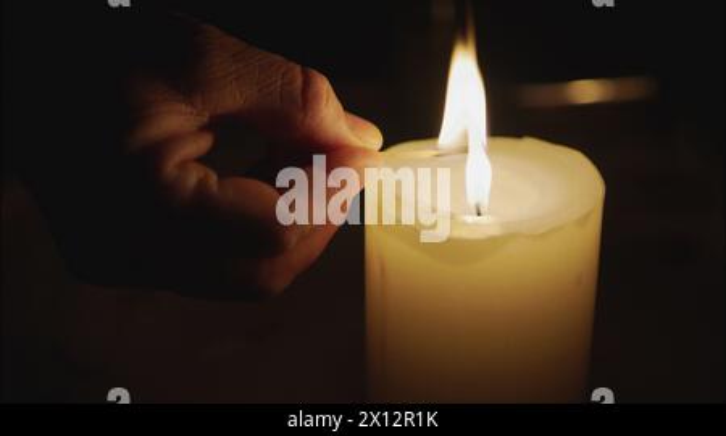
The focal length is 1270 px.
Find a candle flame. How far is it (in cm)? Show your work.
Position in the image: (468, 121)
Opposite edges: (458, 39), (478, 213)
Apparent span = √((478 − 458)² + (213 − 39)²) = 175 px
Actual span ≈ 5.3 cm
Depth = focal length × actual span ÷ apparent span = 1270 × 5.3 ÷ 175 = 38.5 cm
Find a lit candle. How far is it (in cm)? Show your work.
Position in the image: (486, 268)
Opposite edges: (467, 401), (473, 49)
Apparent span = √((473 − 467)² + (401 − 49)²) = 352 px
Actual span ≈ 10.1 cm
Depth = focal length × actual span ÷ apparent span = 1270 × 10.1 ÷ 352 = 36.4 cm
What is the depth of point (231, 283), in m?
0.400
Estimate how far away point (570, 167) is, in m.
0.381
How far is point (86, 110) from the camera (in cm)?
37.9
